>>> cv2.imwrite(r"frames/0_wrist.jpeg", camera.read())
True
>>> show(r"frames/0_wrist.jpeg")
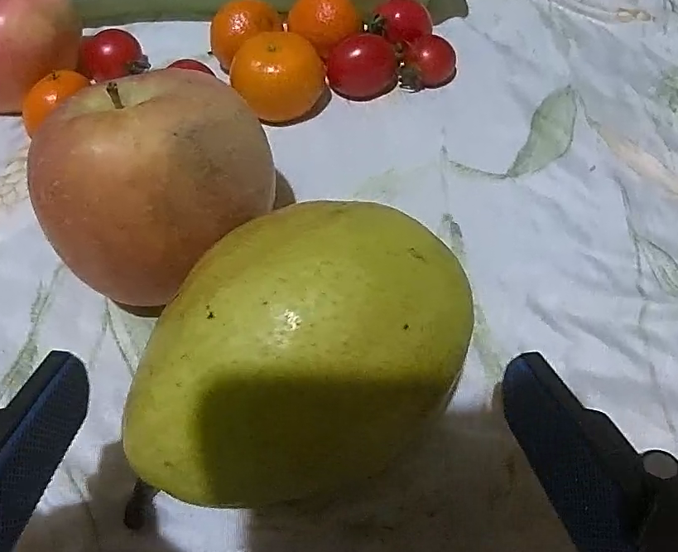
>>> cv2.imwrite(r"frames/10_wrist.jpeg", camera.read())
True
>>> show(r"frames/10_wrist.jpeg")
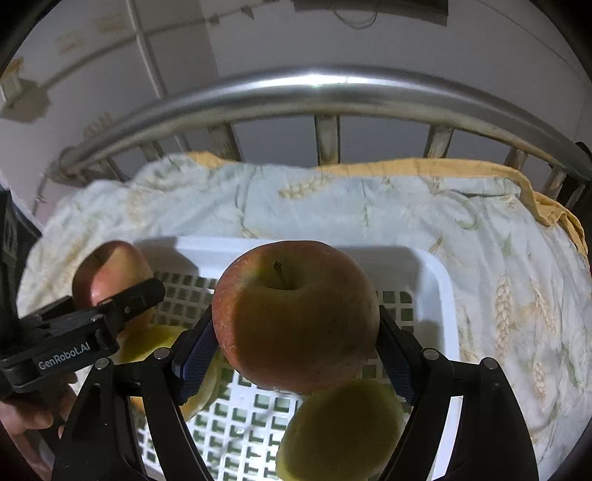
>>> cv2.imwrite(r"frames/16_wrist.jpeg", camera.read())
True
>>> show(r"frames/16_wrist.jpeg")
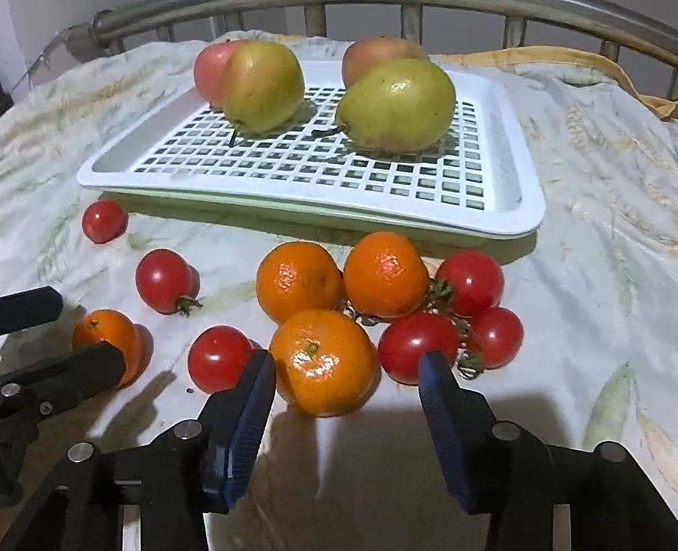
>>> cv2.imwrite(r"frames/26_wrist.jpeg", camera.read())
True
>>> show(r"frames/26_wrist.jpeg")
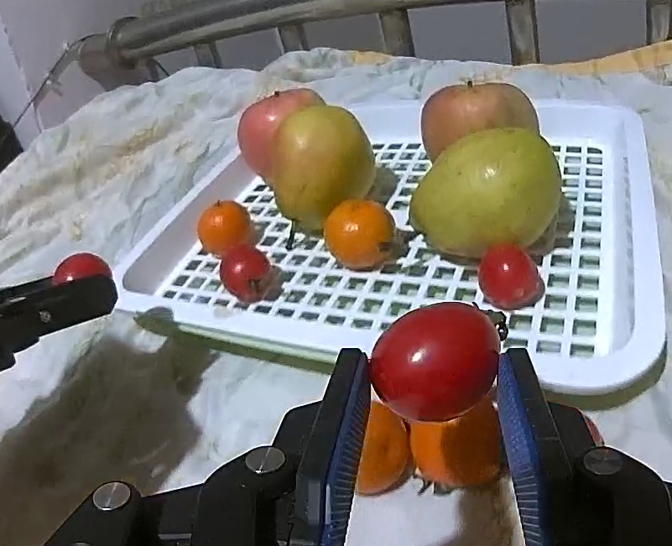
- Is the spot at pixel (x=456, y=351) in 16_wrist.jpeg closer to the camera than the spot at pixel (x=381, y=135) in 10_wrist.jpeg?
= yes
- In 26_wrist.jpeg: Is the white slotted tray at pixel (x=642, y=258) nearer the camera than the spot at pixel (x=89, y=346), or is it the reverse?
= white slotted tray at pixel (x=642, y=258)
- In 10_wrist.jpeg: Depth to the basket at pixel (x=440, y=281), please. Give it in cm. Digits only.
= 15.6
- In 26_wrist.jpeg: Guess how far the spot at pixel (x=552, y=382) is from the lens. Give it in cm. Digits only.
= 18.1
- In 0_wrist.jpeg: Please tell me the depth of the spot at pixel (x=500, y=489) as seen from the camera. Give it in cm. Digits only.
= 12.4
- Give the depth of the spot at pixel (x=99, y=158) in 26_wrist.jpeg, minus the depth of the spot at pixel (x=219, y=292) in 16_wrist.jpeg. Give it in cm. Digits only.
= 33.9
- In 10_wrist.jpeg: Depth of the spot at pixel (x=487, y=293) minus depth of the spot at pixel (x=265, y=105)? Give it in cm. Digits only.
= -5.8
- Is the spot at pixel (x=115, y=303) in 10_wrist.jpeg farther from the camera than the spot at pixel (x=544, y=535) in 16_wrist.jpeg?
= yes
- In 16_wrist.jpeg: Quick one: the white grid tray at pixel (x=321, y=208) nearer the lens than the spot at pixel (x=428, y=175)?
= yes
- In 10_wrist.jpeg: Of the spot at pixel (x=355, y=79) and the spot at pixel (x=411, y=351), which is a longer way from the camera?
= spot at pixel (x=355, y=79)
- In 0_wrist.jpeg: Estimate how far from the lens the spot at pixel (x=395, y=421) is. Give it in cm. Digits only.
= 9.7
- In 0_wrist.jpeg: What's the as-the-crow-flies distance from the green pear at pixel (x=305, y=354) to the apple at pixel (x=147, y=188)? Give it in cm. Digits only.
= 6.1
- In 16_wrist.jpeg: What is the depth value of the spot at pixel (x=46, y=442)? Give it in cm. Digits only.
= 12.4
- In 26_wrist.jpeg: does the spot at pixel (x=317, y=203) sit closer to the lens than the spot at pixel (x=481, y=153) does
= no
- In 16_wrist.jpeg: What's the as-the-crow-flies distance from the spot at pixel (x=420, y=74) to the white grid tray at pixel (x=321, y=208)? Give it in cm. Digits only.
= 11.7
